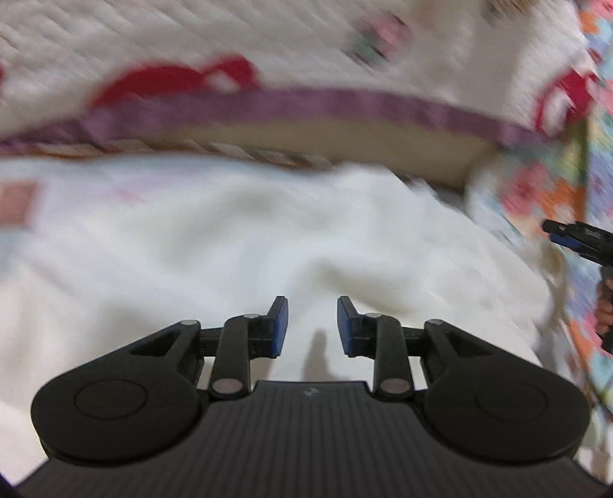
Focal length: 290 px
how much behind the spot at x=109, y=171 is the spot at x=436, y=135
17.1 centimetres
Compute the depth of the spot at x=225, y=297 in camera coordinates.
19.0 centimetres
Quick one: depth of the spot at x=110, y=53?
18.0 centimetres
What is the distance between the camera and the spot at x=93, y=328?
13.2 centimetres
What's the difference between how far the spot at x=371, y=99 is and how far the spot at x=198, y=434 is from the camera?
28.1 centimetres
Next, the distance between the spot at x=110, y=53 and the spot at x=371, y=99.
30.4 centimetres
